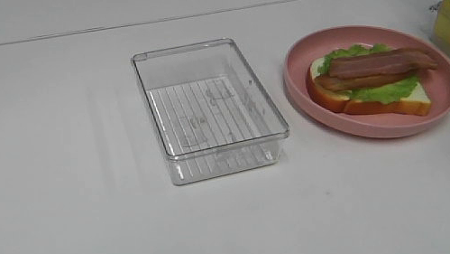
1. So in this shot, is the sandwich located at (360, 79) right or left of the plate located at (442, 85)?
Left.
2. Is the sandwich located at (360, 79) small enough across to fit between gripper fingers set to 200 millimetres? Reply YES or NO.
YES.
3. Determine whether the bacon located at (398, 61) must move left or right to become horizontally centred in the image.
Left.
